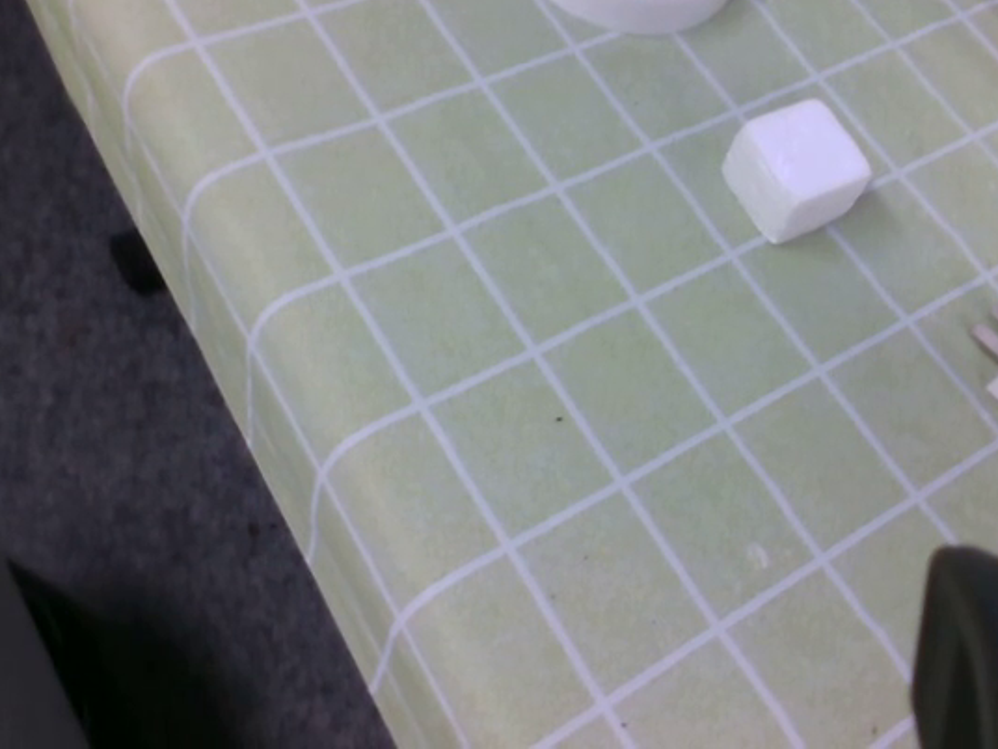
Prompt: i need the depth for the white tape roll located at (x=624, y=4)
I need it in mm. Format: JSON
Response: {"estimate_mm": 412}

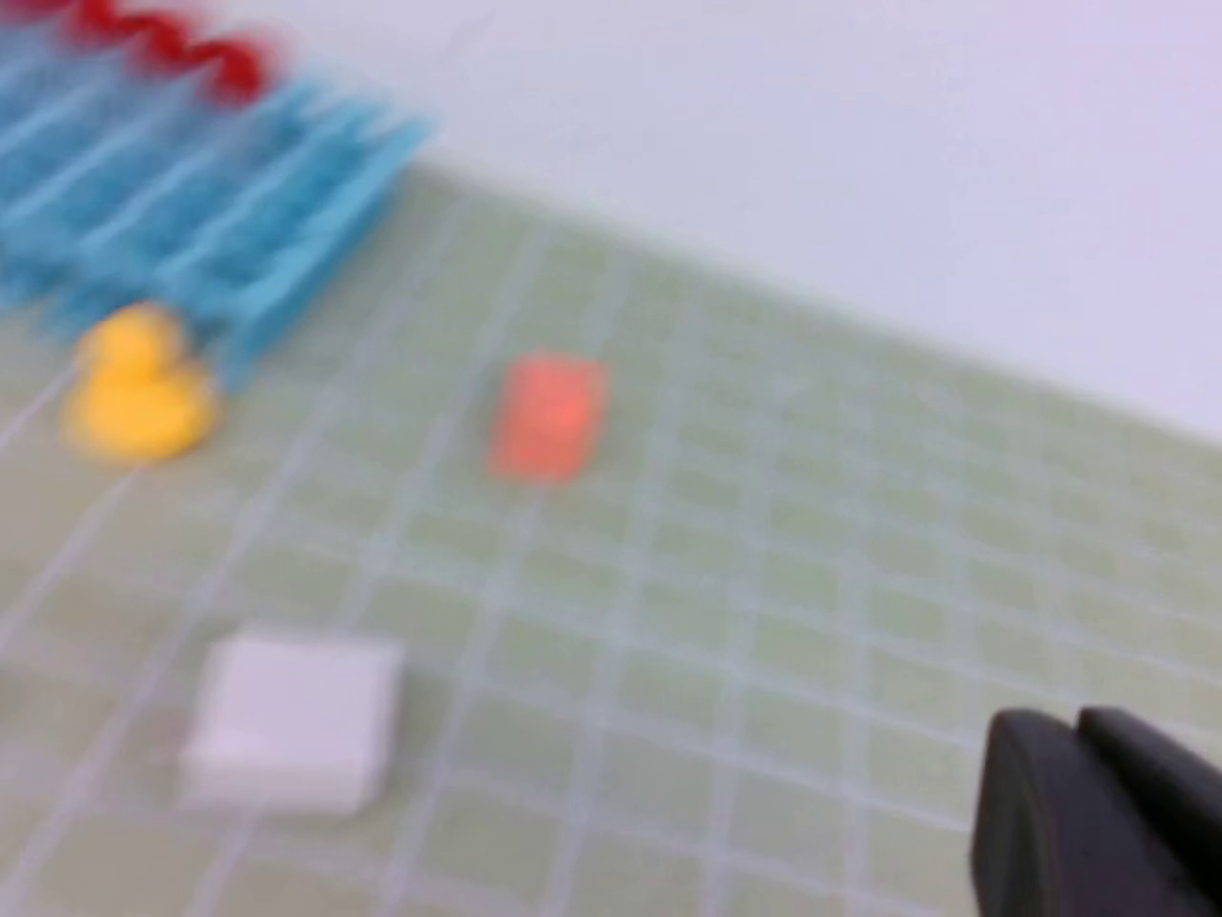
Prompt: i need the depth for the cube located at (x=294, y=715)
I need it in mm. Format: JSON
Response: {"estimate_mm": 347}

